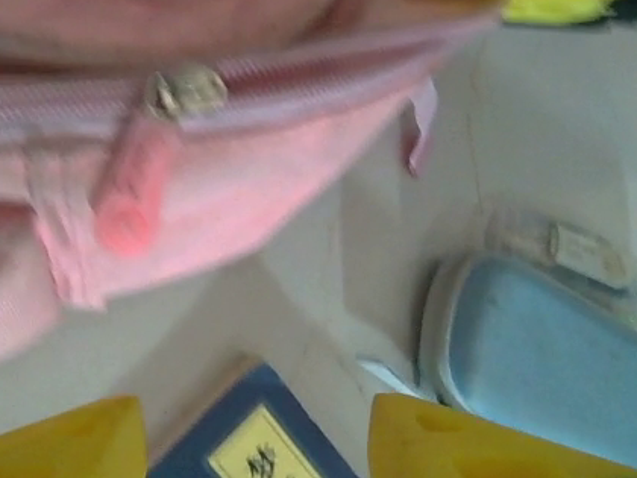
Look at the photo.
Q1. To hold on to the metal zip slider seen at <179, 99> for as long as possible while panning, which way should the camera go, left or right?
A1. Left.

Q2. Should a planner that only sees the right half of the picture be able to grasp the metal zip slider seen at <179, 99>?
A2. No.

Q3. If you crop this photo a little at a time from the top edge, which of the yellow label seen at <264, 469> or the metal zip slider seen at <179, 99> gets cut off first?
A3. The metal zip slider.

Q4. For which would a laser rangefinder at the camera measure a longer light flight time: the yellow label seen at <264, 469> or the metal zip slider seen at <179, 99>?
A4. The yellow label.

